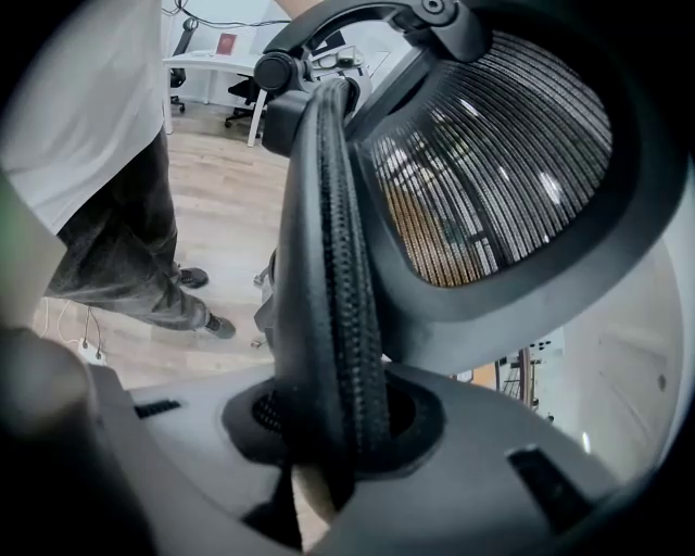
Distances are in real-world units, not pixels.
the spot at (306, 348) / the spot at (242, 223) distance	129.3 cm.
line length the spot at (336, 378) to the spot at (217, 263)	114.5 cm.
the spot at (242, 166) vs the spot at (306, 348) nearer	The spot at (306, 348).
